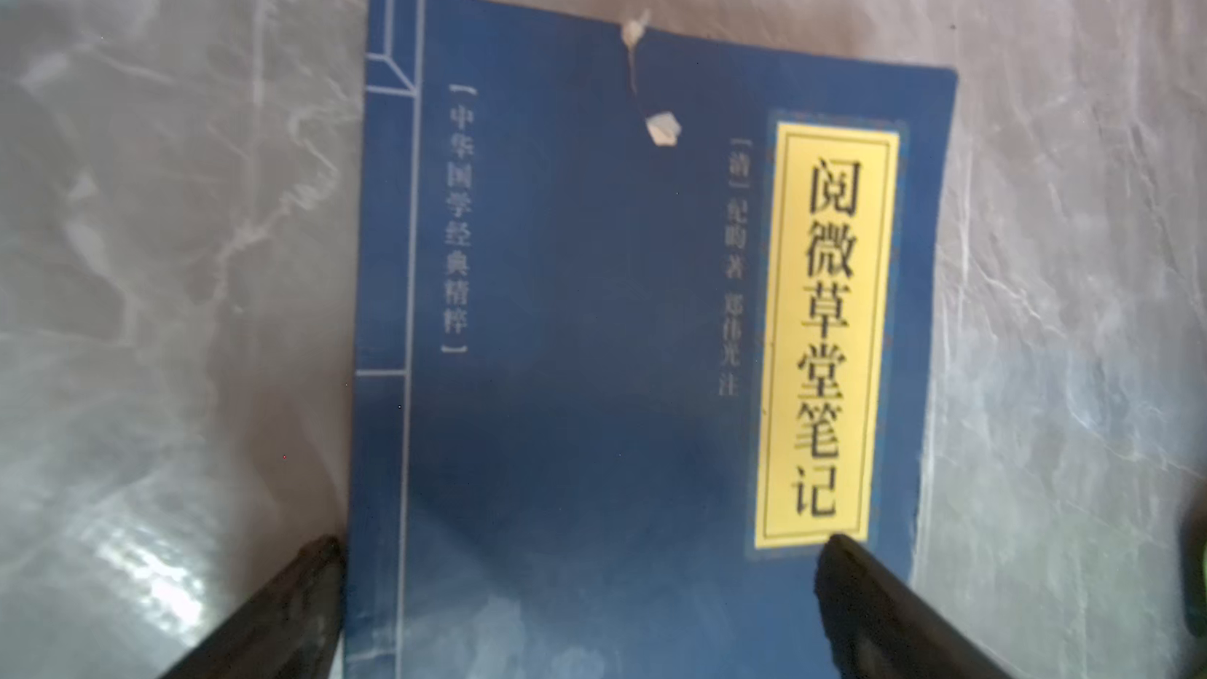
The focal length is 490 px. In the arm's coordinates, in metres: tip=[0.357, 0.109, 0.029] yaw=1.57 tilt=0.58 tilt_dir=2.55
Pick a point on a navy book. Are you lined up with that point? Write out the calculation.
Navy book: pixel (648, 210)
Going straight down, the gripper lands at: (569, 552)
Gap right in the picture ≈ 0.017 m
Gap up in the picture ≈ 0.065 m
Picture right, in the arm's axes = (cos(yaw), sin(yaw)) = (cos(1.57), sin(1.57)) = (0.001, 1.000)
Picture up, in the arm's axes = (-sin(yaw), cos(yaw)) = (-1.000, 0.001)
Move = gap right * picture right + gap up * picture up = 0.017 * (0.001, 1.000) + 0.065 * (-1.000, 0.001) = (-0.065, 0.017) m
Target = tip + move = (0.357, 0.109) + (-0.065, 0.017) = (0.292, 0.126) m
Distance to move = sqrt((-0.065)^2 + 0.017^2) = 0.067 m
Lined up (within 0.02 m)? 0.067 >= 0.02, so no
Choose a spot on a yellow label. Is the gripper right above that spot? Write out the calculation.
Yellow label: pixel (838, 165)
Going straight down, the gripper lands at: (569, 552)
Gap right in the picture ≈ 0.064 m
Gap up in the picture ≈ 0.077 m
Picture right, in the arm's axes = (cos(yaw), sin(yaw)) = (cos(1.57), sin(1.57)) = (0.001, 1.000)
Picture up, in the arm's axes = (-sin(yaw), cos(yaw)) = (-1.000, 0.001)
Move = gap right * picture right + gap up * picture up = 0.064 * (0.001, 1.000) + 0.077 * (-1.000, 0.001) = (-0.077, 0.064) m
Target = tip + move = (0.357, 0.109) + (-0.077, 0.064) = (0.280, 0.173) m
Distance to move = sqrt((-0.077)^2 + 0.064^2) = 0.100 m
Lined up (within 0.02 m)? 0.100 >= 0.02, so no
